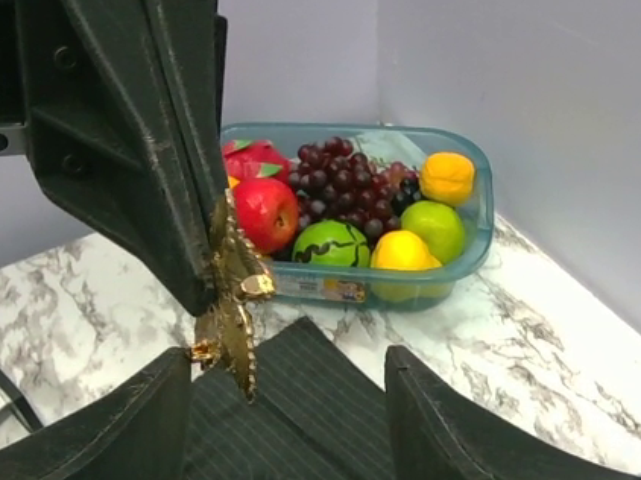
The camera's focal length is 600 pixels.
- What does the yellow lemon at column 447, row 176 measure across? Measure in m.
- The yellow lemon at column 447, row 176: about 0.059 m.
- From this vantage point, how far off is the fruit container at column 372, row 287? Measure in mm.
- It's 595 mm away.
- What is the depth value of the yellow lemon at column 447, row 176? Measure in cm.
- Roughly 64.6 cm from the viewpoint.
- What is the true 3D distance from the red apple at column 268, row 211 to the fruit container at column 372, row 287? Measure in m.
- Just about 0.130 m.
